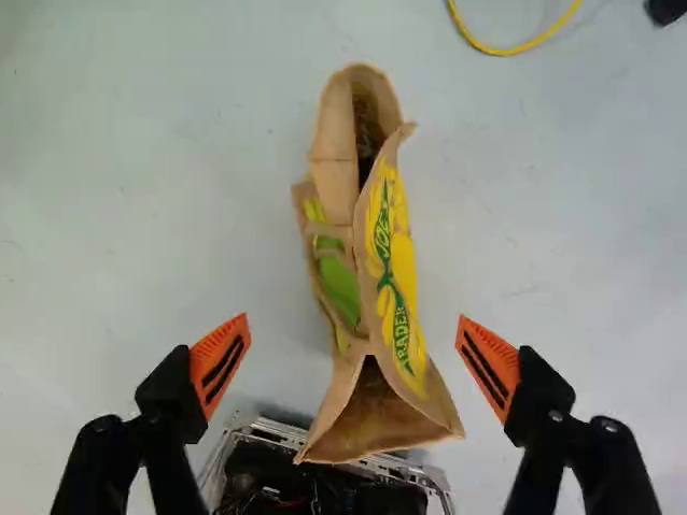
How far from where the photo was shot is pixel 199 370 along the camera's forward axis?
126 mm

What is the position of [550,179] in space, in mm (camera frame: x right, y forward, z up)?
(438, 529, 166)

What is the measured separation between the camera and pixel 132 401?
0.678 metres

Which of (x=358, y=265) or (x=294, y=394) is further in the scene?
(x=294, y=394)

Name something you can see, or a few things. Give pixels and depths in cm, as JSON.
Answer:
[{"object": "paper bag", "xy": [360, 268], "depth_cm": 29.8}, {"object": "floor", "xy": [159, 213], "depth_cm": 58.2}]

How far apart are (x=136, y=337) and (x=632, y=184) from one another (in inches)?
47.01

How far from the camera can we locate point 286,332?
2.044ft

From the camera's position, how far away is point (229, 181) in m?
0.562

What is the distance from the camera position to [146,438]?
9.9 cm

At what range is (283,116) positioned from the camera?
1.752 feet

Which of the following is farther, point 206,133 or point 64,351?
point 64,351

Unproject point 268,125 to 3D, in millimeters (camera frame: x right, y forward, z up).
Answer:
(-151, 538, 267)

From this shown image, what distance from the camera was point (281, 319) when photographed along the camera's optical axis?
0.617 meters

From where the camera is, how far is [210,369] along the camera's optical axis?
0.131 m

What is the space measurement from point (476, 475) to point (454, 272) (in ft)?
1.993

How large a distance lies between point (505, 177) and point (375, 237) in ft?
1.282

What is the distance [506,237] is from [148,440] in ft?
2.115

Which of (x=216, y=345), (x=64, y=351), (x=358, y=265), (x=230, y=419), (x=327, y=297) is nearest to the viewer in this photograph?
(x=216, y=345)
